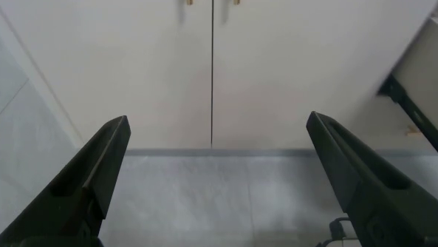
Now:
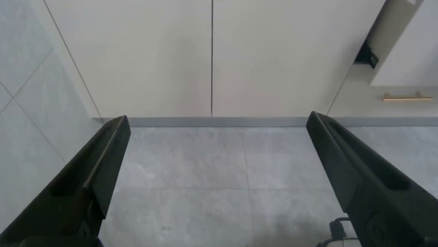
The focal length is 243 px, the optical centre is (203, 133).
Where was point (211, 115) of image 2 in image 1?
[211, 147]
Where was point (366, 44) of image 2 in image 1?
[392, 75]
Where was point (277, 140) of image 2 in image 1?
[284, 172]
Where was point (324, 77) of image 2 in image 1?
[341, 110]
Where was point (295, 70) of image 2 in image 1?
[308, 103]
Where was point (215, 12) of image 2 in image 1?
[215, 42]
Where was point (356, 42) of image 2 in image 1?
[381, 75]
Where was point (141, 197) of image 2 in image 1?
[131, 242]
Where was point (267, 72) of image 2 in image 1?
[276, 105]
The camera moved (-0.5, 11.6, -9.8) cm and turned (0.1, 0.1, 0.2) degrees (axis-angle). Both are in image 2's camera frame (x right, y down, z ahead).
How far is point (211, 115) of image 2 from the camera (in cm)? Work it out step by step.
Same point in image 1: (211, 147)
Lens distortion: small
Corrected for the turn = (211, 147) rotated by (-0.1, -0.1, -0.2) degrees = (211, 147)
Parallax in y = 147 - 115 = 32 px
Pixels from centre = 147 - 133 = 14 px
Depth = (focal length * move down - pixels from centre * move ahead) / parallax = (243 * 11.6 - 14 * (-9.8)) / 32 = (2818.8 - (-137.2)) / 32 = 2956 / 32 = 92.4 cm
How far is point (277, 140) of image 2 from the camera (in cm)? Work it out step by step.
Same point in image 1: (284, 172)
Lens distortion: small
Corrected for the turn = (284, 172) rotated by (-0.1, -0.1, -0.2) degrees = (284, 172)
Parallax in y = 172 - 140 = 32 px
Pixels from centre = 172 - 133 = 39 px
Depth = (focal length * move down - pixels from centre * move ahead) / parallax = (243 * 11.6 - 39 * (-9.8)) / 32 = (2818.8 - (-382.2)) / 32 = 3201 / 32 = 100.0 cm
